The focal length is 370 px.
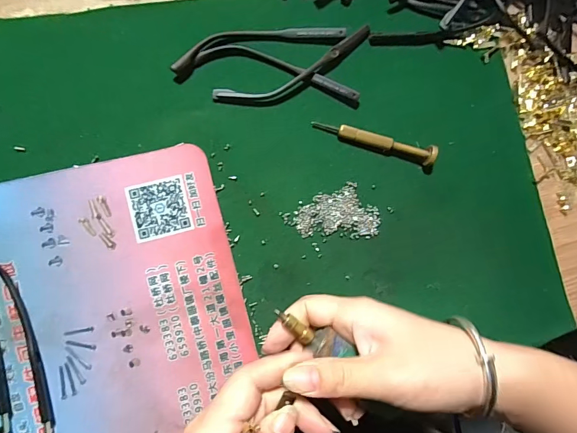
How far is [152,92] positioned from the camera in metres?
0.262

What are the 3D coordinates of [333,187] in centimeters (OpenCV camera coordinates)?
(3.3, -2.1, 27.5)

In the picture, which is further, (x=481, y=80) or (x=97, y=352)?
(x=481, y=80)

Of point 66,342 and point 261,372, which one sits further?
point 66,342

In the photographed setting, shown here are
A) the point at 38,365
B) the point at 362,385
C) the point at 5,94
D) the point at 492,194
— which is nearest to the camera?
the point at 362,385

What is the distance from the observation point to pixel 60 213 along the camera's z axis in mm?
238

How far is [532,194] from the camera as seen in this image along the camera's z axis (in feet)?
0.998

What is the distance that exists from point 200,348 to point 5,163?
0.582ft

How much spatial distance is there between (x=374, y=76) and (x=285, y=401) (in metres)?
0.241

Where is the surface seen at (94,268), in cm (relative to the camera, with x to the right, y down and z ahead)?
(-12.8, 3.4, 23.6)

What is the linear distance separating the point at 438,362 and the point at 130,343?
0.187 meters

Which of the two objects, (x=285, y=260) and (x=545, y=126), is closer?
(x=285, y=260)

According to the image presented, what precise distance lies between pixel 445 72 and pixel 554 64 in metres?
0.093

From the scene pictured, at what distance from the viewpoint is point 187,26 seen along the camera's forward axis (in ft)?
0.891

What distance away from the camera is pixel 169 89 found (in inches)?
10.37

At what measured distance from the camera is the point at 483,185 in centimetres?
29.9

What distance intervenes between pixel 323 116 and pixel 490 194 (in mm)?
148

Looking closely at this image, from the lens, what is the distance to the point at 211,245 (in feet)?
0.822

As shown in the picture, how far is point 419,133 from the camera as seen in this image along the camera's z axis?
292 mm

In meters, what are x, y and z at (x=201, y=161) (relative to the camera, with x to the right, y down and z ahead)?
(-0.061, -0.038, 0.254)

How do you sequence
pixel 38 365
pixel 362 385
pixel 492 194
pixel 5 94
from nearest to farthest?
pixel 362 385, pixel 38 365, pixel 5 94, pixel 492 194

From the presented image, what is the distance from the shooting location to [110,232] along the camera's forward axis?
0.241 metres

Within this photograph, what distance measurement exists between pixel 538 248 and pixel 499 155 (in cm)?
8.1
